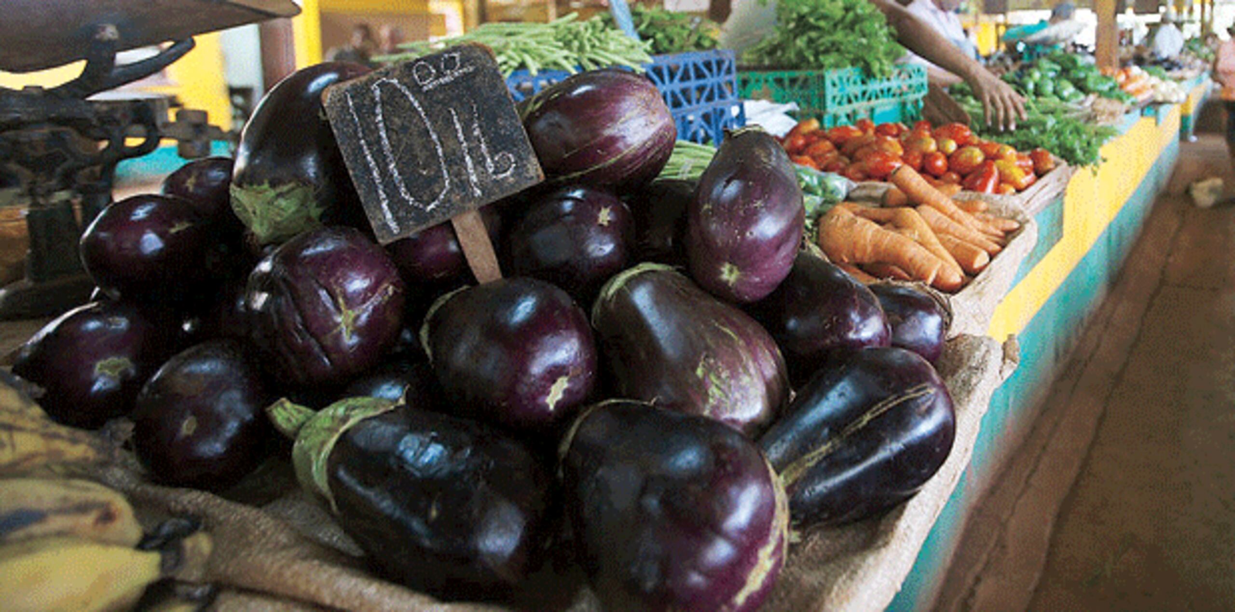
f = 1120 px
Estimate the distance between the camera and the eggplant @ [426, 493]. In m, please. Roughly is fine. Answer in JSON. -> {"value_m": 0.8}
